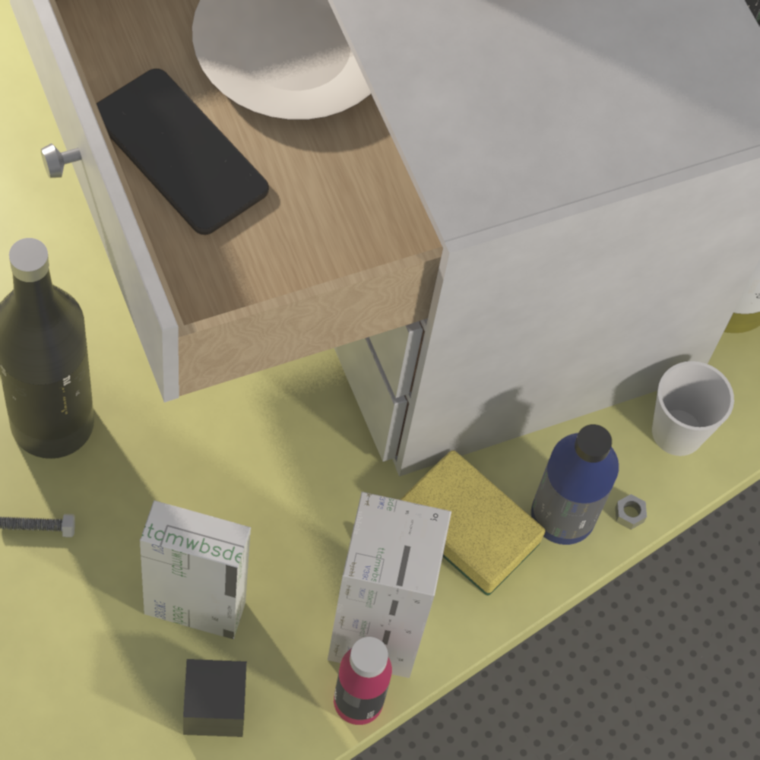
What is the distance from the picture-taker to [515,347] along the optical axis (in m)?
1.694

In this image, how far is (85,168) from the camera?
1.582 m

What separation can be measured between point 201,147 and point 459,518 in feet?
1.333

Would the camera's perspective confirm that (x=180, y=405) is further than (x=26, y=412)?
Yes

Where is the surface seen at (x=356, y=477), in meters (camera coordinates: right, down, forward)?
(-0.021, 0.089, 1.849)

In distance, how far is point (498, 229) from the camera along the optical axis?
1505 millimetres

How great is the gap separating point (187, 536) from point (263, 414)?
0.872ft

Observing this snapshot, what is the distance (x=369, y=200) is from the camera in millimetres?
1658

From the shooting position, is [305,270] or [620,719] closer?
[305,270]

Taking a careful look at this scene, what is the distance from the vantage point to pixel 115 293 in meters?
1.913

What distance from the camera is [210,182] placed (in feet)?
5.393

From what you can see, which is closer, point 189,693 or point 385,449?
point 189,693

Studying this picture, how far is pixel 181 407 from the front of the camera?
1.866 metres

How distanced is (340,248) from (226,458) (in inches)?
11.64

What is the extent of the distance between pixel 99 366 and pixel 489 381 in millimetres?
379

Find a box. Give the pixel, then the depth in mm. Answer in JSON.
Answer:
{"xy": [194, 569], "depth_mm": 1646}

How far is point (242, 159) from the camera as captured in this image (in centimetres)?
165.6

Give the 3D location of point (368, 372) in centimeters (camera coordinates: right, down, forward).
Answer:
(-1.0, -0.6, 179.5)

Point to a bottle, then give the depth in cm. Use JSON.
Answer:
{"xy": [575, 485], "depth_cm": 173.2}
